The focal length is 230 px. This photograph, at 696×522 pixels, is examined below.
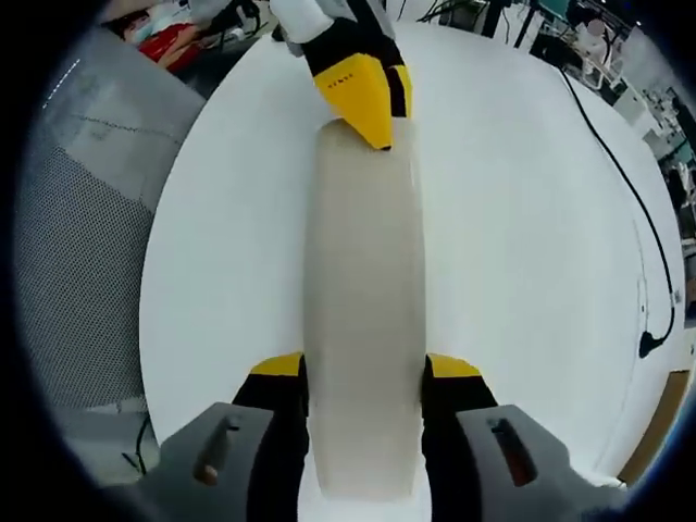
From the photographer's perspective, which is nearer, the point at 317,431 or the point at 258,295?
the point at 317,431

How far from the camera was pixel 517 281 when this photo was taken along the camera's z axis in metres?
0.132

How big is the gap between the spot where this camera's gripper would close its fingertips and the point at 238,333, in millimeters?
92

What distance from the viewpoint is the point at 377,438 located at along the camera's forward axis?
0.083 metres

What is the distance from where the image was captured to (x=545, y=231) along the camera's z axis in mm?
139

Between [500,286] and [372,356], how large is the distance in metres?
0.100

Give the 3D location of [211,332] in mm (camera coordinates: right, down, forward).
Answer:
(-106, 55, 134)

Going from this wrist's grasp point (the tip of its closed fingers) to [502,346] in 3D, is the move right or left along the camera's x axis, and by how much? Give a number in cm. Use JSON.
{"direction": "right", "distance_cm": 8.4}

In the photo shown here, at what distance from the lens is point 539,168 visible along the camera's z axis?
0.501 ft

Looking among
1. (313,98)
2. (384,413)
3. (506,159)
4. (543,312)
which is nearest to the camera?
(384,413)

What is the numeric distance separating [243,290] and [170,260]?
8.8 centimetres

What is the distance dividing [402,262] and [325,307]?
0.129 ft

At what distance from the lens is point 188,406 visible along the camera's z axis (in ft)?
0.392

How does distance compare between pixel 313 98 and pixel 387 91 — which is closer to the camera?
pixel 387 91

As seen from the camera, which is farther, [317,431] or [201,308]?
[201,308]

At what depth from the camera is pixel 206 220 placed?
15.5 cm

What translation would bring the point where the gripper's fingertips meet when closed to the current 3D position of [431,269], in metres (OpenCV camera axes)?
(0.033, -0.047, 0.010)

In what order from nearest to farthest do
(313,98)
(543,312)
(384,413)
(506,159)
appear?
(384,413)
(543,312)
(506,159)
(313,98)

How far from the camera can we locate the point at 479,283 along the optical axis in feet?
0.437

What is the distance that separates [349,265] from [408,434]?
0.087 meters

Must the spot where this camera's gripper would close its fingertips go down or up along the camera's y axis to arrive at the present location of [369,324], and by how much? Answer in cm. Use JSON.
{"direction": "up", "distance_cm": 2.6}

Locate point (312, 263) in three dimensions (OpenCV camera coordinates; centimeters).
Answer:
(-2.1, 0.4, 10.4)

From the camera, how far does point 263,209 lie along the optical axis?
0.503 ft

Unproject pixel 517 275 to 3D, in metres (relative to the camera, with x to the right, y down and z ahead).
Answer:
(0.110, 0.014, 0.133)

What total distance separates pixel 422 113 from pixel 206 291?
0.749ft

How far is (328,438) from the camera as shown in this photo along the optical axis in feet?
0.279

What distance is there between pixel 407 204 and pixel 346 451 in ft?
0.412
